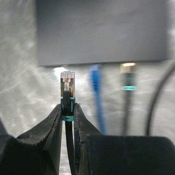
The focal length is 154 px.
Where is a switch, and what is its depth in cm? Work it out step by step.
Pixel: (102, 29)
Opposite edges: (37, 31), (166, 28)
Span in the image = √((166 - 37)² + (31 - 28)²) = 129 px
Physical span ≈ 17.3 cm
Depth = focal length · physical span / span in the image = 154 · 17.3 / 129 = 20.7 cm
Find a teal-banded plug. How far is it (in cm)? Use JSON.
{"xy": [128, 78], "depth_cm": 20.1}
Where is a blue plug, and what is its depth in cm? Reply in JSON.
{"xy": [95, 76], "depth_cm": 21.1}
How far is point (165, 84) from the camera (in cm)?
19.4
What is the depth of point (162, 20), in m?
0.19
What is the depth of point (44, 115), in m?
0.23
